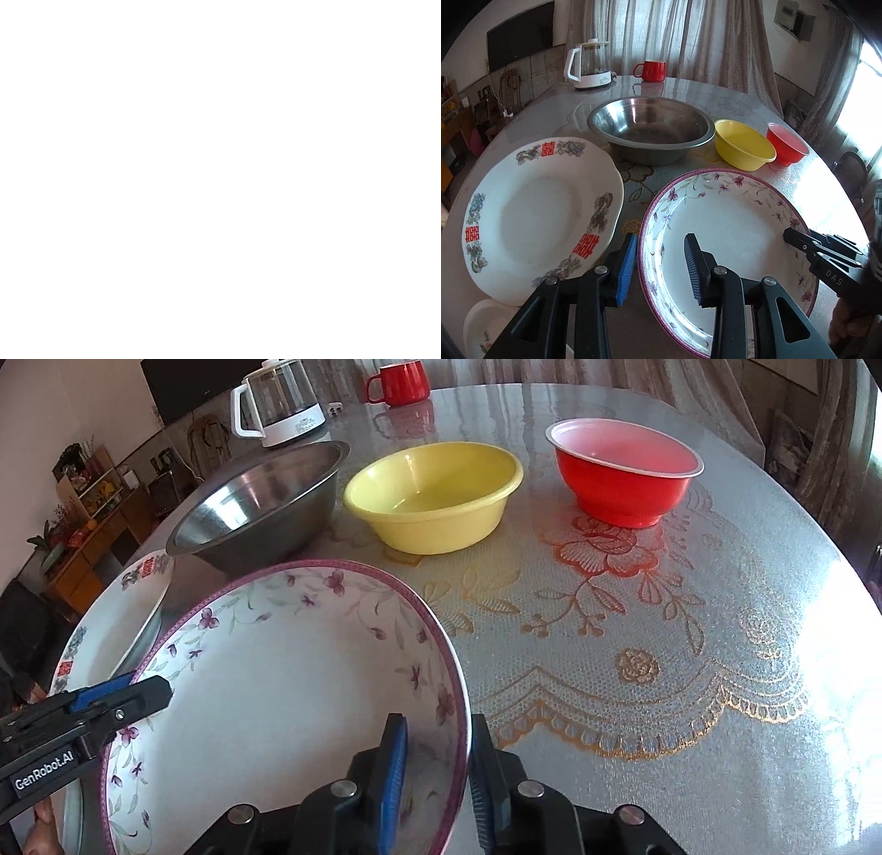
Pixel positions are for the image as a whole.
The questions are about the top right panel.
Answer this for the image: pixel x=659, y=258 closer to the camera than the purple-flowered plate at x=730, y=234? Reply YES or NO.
YES
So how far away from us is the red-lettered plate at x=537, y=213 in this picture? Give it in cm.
About 15.0 cm
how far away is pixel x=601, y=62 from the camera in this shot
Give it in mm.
About 1226 mm
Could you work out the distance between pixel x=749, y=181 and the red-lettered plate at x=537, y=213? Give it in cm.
About 25.4 cm
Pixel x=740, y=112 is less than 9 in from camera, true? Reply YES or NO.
NO
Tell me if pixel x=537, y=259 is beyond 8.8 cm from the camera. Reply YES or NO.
YES
